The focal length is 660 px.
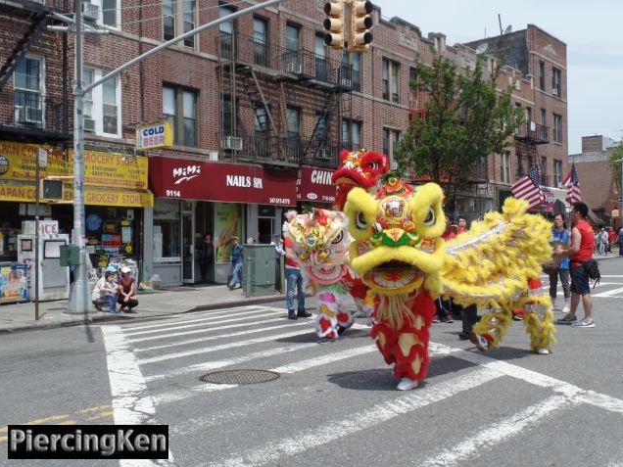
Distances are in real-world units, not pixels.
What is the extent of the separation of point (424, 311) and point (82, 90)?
35.5ft

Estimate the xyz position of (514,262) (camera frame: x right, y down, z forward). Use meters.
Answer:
(2.47, 0.36, 7.97)

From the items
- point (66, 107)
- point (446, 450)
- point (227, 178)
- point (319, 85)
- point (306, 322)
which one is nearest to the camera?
point (446, 450)

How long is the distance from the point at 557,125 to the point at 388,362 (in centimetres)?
4393

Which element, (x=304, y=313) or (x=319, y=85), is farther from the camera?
(x=319, y=85)

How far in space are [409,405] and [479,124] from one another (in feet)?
76.3

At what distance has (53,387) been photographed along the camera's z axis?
7221mm

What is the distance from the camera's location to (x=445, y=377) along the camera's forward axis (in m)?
7.29

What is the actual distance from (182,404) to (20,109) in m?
13.8

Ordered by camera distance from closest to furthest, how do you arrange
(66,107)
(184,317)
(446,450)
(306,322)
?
(446,450)
(306,322)
(184,317)
(66,107)

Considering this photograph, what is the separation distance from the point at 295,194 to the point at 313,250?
1588cm

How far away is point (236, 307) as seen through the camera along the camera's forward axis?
16686 millimetres

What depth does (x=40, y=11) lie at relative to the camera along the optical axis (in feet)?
56.3

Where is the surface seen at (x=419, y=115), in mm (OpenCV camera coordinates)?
(5093, -5578, 30832)

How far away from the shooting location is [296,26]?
2652 cm

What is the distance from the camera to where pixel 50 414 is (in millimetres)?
6018

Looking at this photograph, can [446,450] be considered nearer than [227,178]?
Yes

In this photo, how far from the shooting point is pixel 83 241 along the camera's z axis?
14703mm

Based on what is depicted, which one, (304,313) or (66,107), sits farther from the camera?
(66,107)

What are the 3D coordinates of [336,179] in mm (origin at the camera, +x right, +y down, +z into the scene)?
(413, -891, 10837)

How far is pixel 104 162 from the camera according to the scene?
62.8 feet

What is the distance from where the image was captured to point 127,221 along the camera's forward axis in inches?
800

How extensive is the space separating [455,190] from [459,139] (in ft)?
11.2
